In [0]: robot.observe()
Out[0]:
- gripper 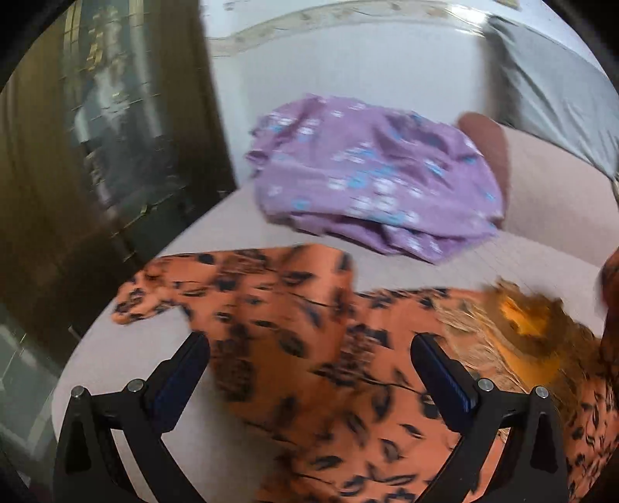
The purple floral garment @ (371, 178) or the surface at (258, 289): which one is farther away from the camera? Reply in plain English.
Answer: The purple floral garment @ (371, 178).
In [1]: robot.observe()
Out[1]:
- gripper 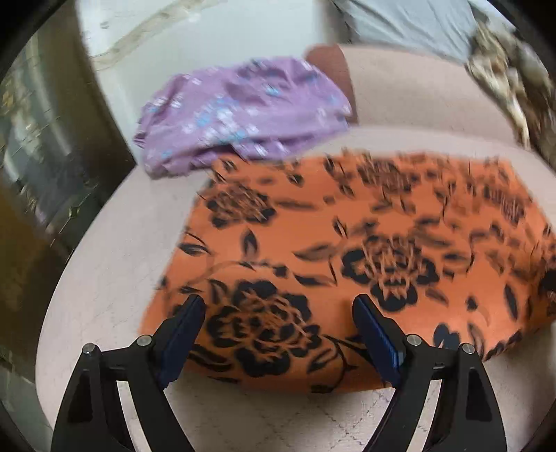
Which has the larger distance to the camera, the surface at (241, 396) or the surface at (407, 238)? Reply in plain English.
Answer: The surface at (407, 238) is farther.
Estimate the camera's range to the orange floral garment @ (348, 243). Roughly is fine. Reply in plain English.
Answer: It's roughly 166 mm from the lens.
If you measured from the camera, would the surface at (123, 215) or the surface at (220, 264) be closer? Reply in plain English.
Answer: The surface at (220, 264), it seems.
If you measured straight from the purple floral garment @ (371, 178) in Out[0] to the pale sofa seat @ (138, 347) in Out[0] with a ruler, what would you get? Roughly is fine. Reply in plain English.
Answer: ~395 mm
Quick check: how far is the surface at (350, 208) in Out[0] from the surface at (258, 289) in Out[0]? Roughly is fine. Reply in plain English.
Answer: Looks like 180 mm.
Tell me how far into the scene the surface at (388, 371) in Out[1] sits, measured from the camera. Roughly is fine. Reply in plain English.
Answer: Around 63 mm.
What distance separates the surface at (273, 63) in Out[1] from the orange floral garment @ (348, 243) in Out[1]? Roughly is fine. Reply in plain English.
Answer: Around 451 mm, point to point.
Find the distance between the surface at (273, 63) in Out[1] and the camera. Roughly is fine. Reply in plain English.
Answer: Approximately 362 mm.
